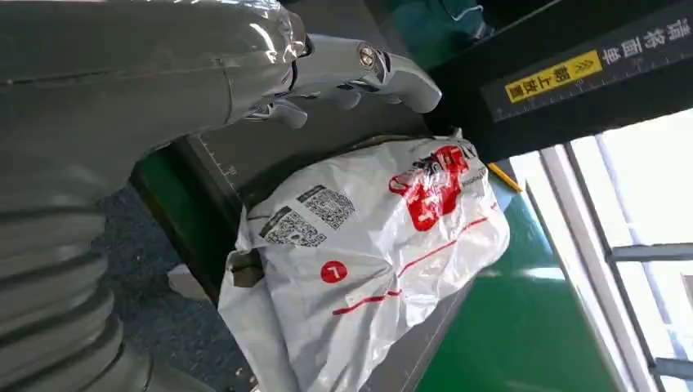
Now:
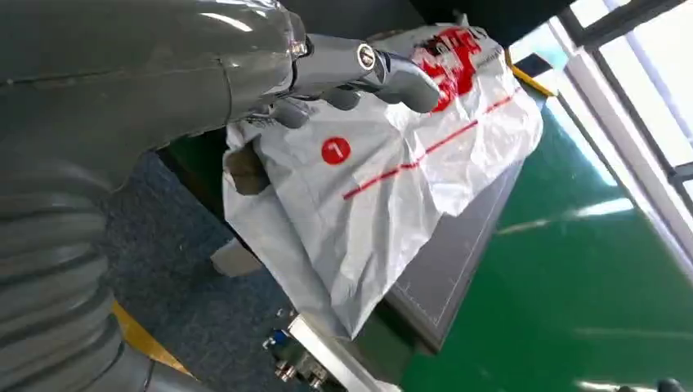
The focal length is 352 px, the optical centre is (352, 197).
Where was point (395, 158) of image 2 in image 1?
[383, 287]
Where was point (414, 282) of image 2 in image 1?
[374, 374]
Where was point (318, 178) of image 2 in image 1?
[313, 292]
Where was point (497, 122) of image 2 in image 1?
[471, 240]
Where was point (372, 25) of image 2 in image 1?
[377, 124]
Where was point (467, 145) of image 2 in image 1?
[442, 260]
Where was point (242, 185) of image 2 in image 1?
[238, 278]
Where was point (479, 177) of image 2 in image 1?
[447, 288]
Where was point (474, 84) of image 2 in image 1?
[457, 205]
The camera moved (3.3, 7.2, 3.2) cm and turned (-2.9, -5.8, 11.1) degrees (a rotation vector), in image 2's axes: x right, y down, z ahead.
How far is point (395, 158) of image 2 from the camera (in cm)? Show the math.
Same point in image 1: (383, 287)
Lens distortion: small
Corrected for the turn = (383, 287) rotated by (2.9, 5.8, -11.1) degrees = (434, 259)
Parallax in y = 259 − 158 = 101 px
Pixels from centre = 259 − 197 = 62 px
Depth = (focal length × move down − pixels from centre × move ahead) ÷ parallax = (352 × 7.2 − 62 × 3.2) ÷ 101 = (2534.4 − 198.4) ÷ 101 = 2336 ÷ 101 = 23.1 cm
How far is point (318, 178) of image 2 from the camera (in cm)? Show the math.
Same point in image 1: (313, 292)
Lens distortion: small
Corrected for the turn = (313, 292) rotated by (2.9, 5.8, -11.1) degrees = (366, 275)
Parallax in y = 275 − 178 = 97 px
Pixels from centre = 275 − 197 = 78 px
Depth = (focal length × move down − pixels from centre × move ahead) ÷ parallax = (352 × 7.2 − 78 × 3.2) ÷ 97 = (2534.4 − 249.6) ÷ 97 = 2284.8 ÷ 97 = 23.6 cm
